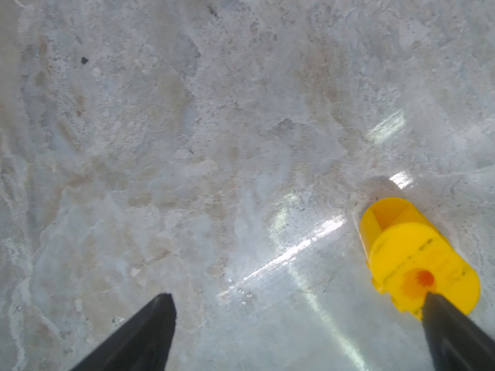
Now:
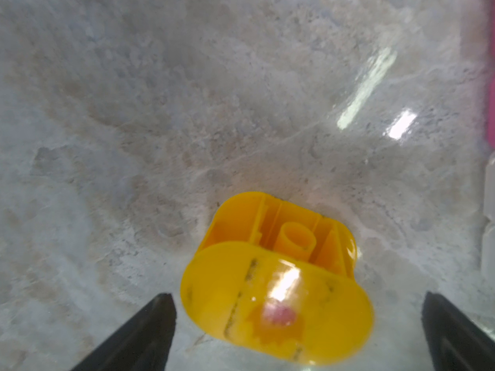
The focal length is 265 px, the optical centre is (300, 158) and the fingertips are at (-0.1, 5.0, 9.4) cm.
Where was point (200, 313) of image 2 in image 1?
[377, 261]
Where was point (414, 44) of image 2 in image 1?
out of view
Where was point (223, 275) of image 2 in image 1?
[407, 241]
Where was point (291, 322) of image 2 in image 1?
[428, 286]
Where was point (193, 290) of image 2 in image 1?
[383, 244]
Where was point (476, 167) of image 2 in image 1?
out of view
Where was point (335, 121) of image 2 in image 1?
[474, 176]
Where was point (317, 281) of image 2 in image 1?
[458, 265]
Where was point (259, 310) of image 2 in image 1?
[414, 271]
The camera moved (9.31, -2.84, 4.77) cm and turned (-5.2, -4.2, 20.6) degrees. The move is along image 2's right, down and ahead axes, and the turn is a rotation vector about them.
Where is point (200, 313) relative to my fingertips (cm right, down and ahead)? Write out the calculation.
In image 1: (377, 261)
Lens distortion: small
Corrected for the turn = (377, 261) rotated by (5.2, 4.2, -20.6) degrees = (423, 200)
Disparity in x = 423 - 200 = 223 px
Pixels from centre = 423 - 300 = 123 px
Depth = (focal length × move right - pixels from centre × move ahead) / disparity = (265 × 9.31 - 123 × 4.77) / 223 = (2467.15 - 586.71) / 223 = 1880.44 / 223 = 8.4 cm
Right of the camera ≈ -3.2 cm
Down from the camera ≈ 4.6 cm
Offset = (right, down, depth) - fingertips = (-3.2, 4.6, 8.4) - (-0.1, 5.0, 9.4) = (-3.1, -0.4, -1.0) cm
Would the fingertips close on that exact spot? maybe
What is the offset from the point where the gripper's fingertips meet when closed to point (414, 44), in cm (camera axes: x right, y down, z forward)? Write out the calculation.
In image 1: out of view, so can't triangulate
Depth ≈ 8.7 cm
Right of the camera ≈ 3.8 cm
Down from the camera ≈ -3.5 cm
Offset = (right, down, depth) - fingertips = (3.8, -3.5, 8.7) - (-0.1, 5.0, 9.4) = (3.9, -8.5, -0.7) cm
Would the fingertips close on that exact spot? no
